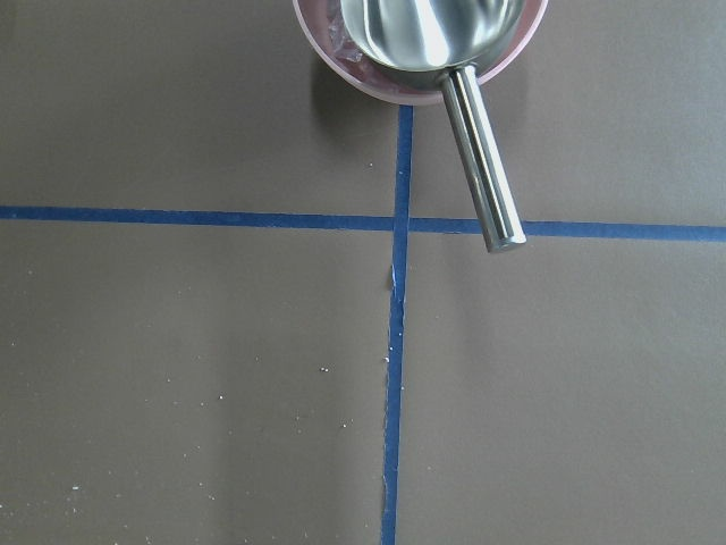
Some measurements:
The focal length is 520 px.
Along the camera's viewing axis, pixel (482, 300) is 36.2 centimetres out.
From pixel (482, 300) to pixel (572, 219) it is 8.2 centimetres.
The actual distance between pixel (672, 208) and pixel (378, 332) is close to 21.5 centimetres.
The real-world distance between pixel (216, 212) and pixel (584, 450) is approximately 30.4 centimetres.
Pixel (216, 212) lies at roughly 37.6 centimetres from the camera.
